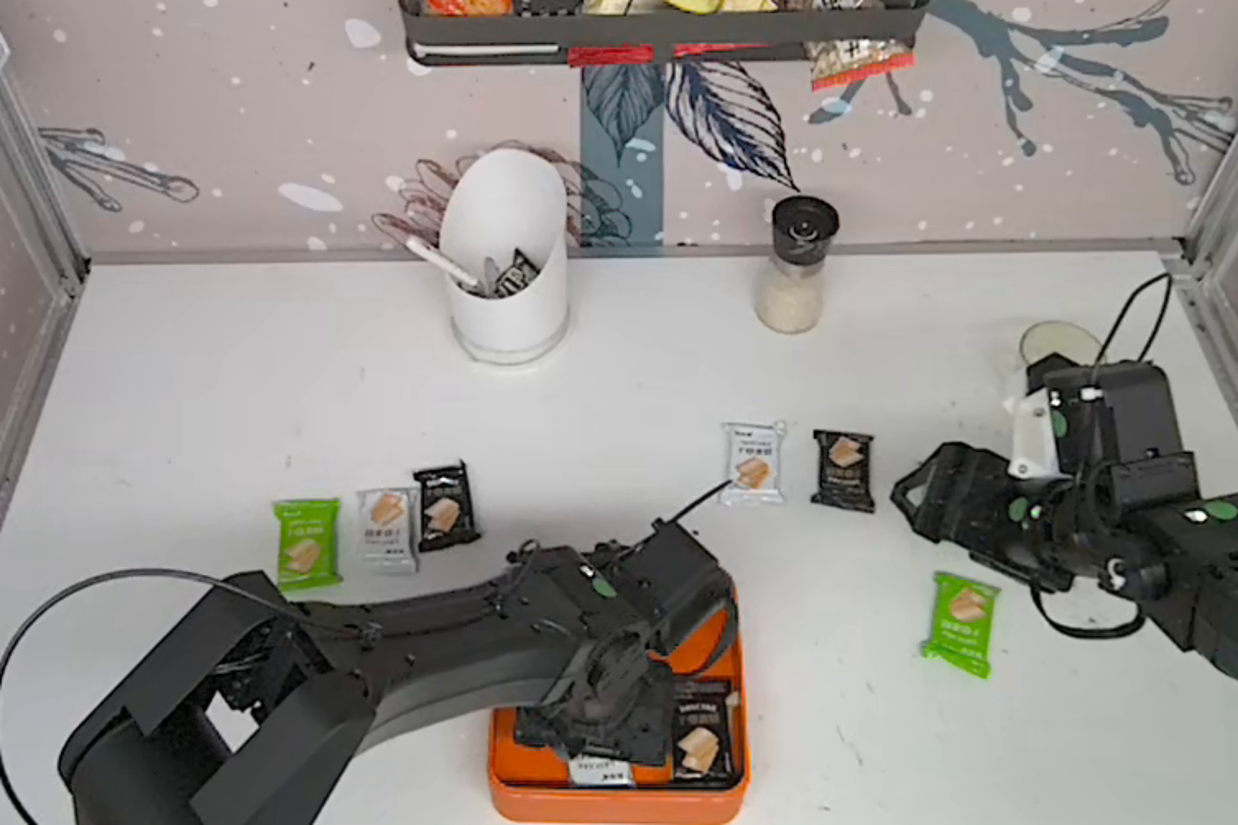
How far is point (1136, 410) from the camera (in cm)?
66.0
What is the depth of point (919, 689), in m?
0.93
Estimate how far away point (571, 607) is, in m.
0.65
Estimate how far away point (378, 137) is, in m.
1.18
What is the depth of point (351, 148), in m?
1.18
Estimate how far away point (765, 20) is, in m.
0.91
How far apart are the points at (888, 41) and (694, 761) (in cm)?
55.4
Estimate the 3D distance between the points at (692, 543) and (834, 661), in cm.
26.3
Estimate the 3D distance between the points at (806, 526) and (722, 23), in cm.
43.3
